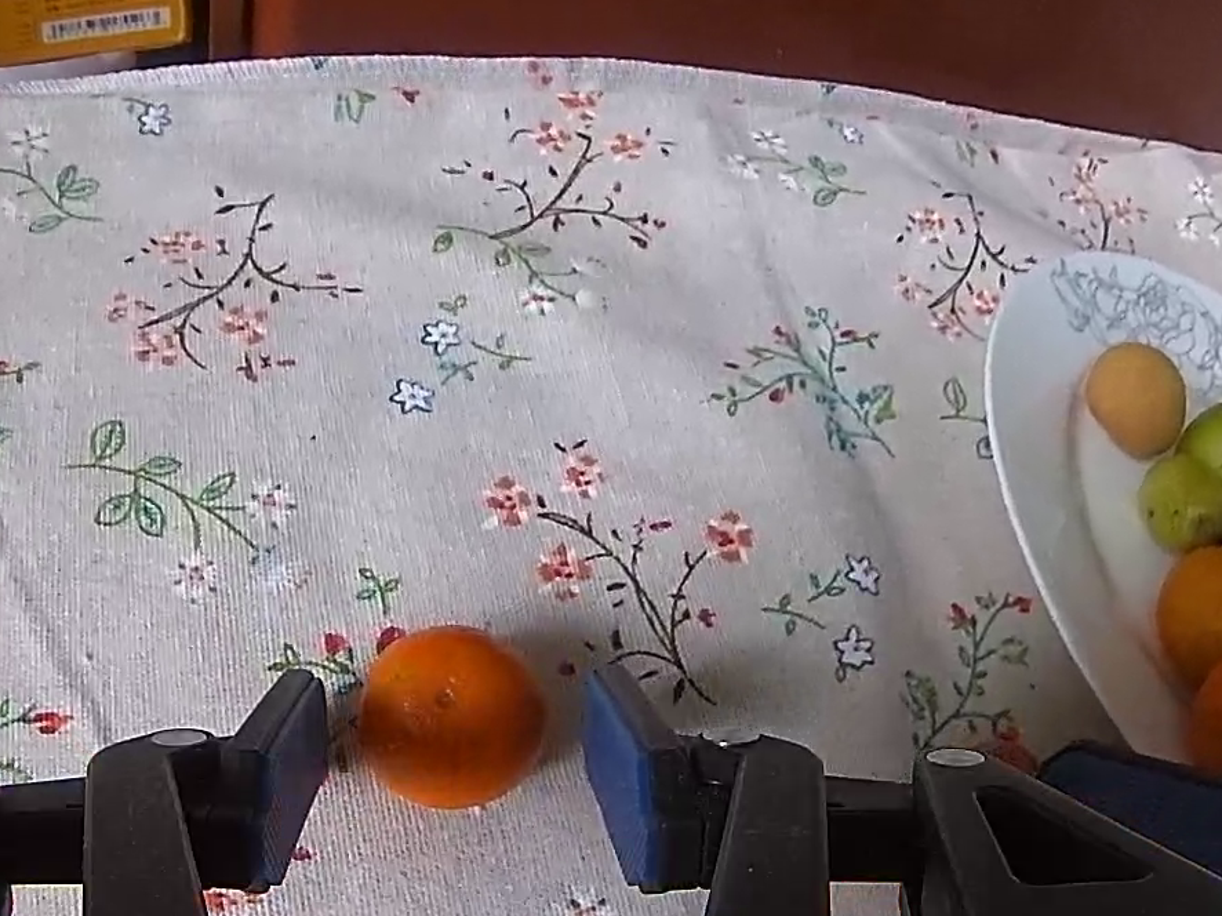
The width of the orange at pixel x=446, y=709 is 29 millimeters.
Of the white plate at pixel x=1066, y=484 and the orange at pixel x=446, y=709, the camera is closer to the orange.
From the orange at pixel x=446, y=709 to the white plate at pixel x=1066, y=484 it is 169 millimeters.
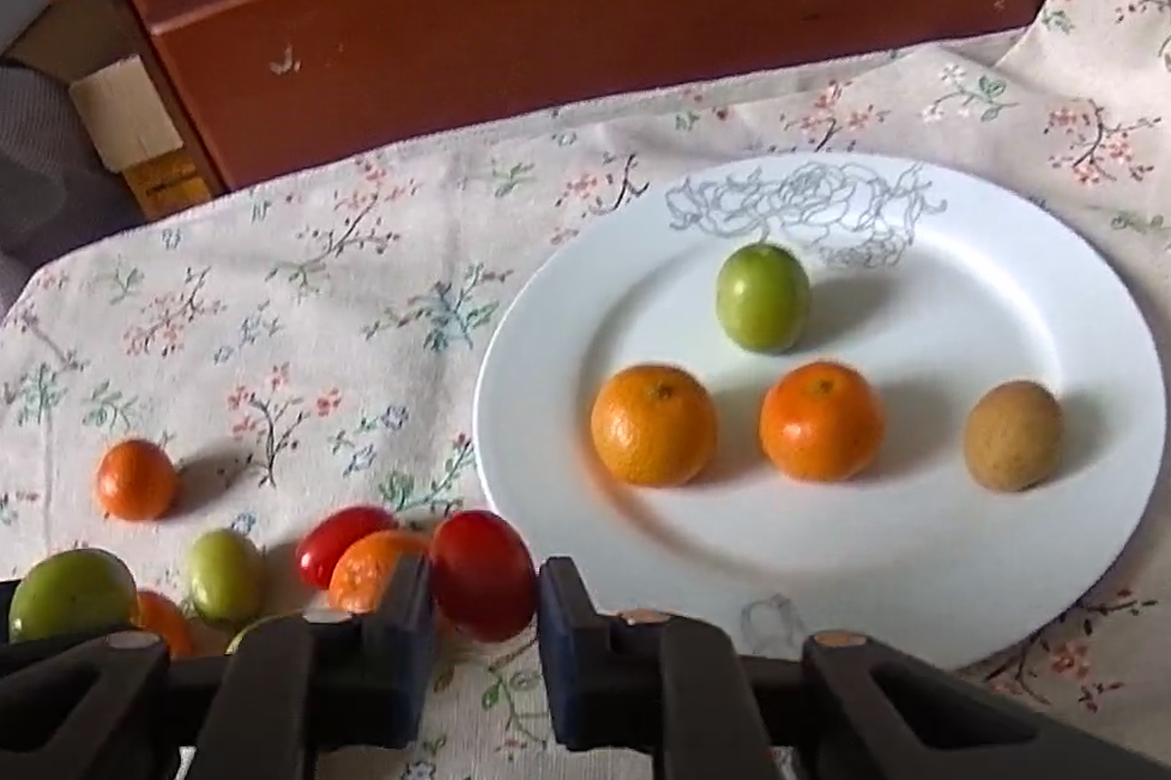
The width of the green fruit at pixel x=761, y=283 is 28 millimeters.
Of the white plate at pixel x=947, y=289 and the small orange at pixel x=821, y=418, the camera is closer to the small orange.
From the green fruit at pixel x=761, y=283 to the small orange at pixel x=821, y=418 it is 51 millimeters.
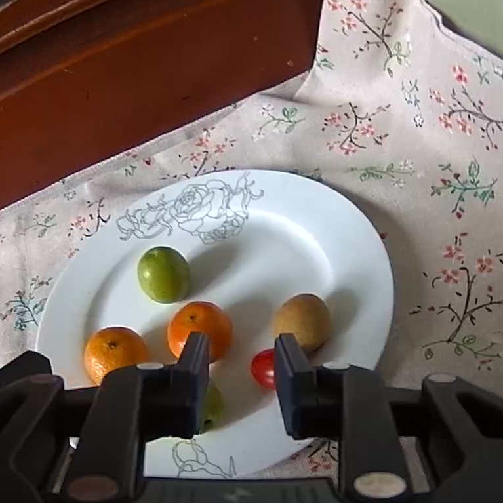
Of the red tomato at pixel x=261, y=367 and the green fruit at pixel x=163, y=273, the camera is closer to the red tomato.
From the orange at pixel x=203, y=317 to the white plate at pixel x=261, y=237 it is 76 millimeters.
